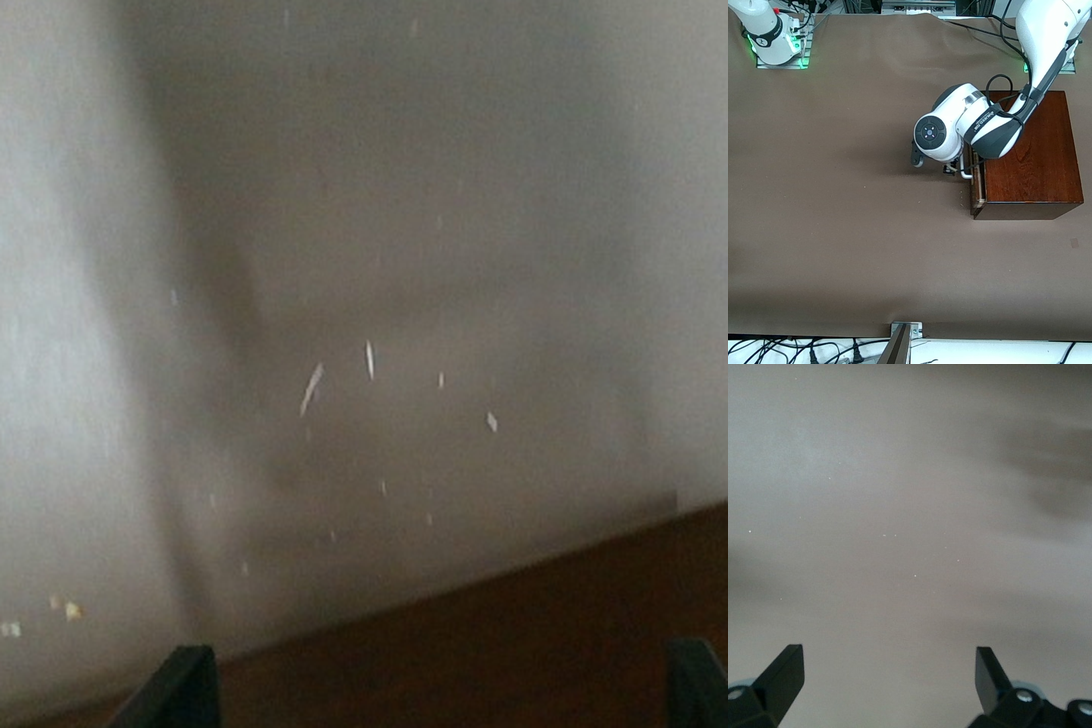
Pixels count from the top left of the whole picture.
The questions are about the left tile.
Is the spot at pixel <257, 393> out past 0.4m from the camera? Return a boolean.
false
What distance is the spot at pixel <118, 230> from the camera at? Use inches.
about 9.0in
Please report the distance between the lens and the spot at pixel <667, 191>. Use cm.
about 25.8cm
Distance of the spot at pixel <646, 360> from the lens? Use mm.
about 274mm
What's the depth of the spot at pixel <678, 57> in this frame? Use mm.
about 247mm
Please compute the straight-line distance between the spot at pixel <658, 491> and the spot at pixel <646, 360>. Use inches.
about 2.2in
